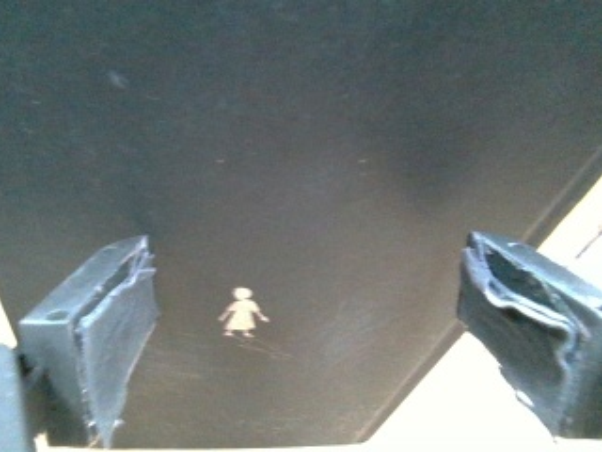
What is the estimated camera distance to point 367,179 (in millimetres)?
110

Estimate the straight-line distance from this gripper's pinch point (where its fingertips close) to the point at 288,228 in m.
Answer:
0.016

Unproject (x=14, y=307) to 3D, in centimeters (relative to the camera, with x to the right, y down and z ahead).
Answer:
(-7.7, 2.2, 10.4)

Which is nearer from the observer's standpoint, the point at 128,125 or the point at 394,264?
the point at 128,125

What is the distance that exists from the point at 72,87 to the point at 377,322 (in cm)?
11.8

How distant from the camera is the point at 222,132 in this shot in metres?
0.088

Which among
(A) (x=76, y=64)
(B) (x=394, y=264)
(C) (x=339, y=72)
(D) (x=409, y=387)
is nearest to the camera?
(A) (x=76, y=64)

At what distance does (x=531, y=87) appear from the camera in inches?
3.97

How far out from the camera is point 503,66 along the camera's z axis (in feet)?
0.318

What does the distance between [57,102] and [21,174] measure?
19 millimetres

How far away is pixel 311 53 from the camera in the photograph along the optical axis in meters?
0.088

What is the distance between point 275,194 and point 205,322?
47 mm

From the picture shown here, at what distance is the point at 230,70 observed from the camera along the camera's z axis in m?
0.077

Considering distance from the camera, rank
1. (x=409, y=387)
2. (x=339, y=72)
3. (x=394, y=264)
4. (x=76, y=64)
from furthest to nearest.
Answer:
(x=409, y=387) → (x=394, y=264) → (x=339, y=72) → (x=76, y=64)

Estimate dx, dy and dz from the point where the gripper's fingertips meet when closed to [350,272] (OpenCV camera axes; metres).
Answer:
(0.014, 0.008, 0.017)

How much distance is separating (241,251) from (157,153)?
0.032 m

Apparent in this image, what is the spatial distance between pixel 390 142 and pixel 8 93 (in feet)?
0.271

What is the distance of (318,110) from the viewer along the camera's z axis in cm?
9.6

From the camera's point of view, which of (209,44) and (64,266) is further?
(64,266)

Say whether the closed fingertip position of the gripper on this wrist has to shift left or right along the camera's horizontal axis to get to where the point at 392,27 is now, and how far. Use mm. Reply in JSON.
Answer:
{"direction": "right", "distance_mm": 18}

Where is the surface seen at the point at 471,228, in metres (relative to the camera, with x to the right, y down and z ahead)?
(0.049, 0.001, 0.121)

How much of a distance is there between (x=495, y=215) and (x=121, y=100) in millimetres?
104

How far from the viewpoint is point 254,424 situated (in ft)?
0.592

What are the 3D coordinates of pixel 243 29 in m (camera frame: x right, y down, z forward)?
(-0.010, -0.035, 0.073)

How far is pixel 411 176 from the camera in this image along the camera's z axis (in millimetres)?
111

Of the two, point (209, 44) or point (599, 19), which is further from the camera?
point (599, 19)

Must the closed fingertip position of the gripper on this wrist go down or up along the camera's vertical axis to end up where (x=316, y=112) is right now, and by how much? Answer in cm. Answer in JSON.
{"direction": "up", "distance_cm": 3.3}
